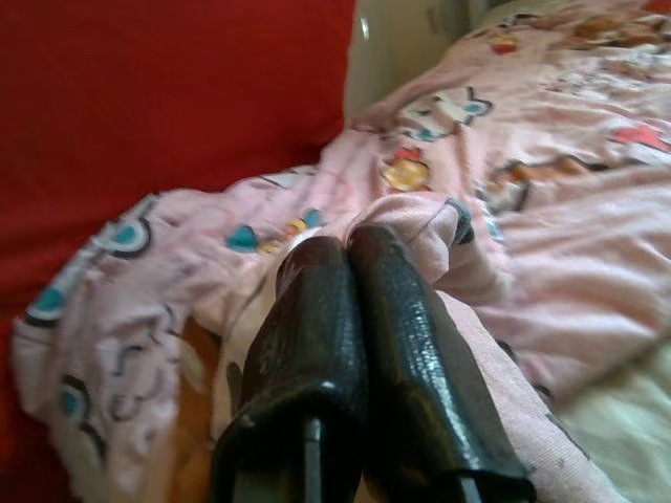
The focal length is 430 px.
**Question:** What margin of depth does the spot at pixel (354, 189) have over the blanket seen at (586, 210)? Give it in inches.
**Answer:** 6.6

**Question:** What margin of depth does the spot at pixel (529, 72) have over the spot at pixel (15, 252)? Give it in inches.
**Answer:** 13.4

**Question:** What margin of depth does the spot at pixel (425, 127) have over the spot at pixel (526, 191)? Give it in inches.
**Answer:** 8.9

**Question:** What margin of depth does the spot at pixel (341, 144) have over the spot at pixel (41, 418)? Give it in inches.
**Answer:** 10.8

